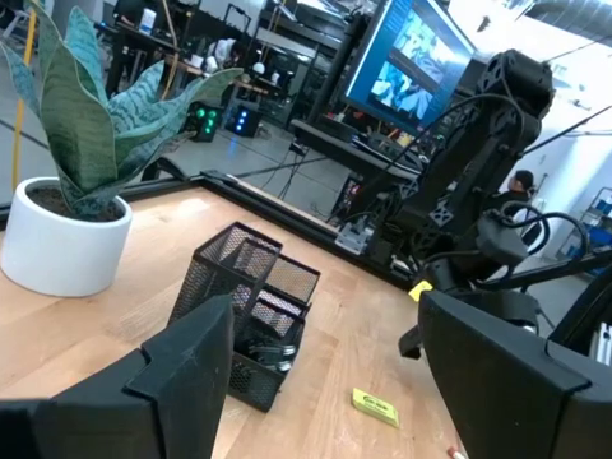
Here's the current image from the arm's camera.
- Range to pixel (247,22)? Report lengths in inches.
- I'd say 189 inches.
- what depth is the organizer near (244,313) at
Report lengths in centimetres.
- The organizer near (244,313) sits about 32 centimetres away.
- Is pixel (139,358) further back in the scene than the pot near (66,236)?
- No.
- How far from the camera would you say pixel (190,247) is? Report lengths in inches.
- Depth: 22 inches.
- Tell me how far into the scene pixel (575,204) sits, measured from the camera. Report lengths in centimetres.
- The camera is 479 centimetres from pixel (575,204).
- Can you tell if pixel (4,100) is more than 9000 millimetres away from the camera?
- No.
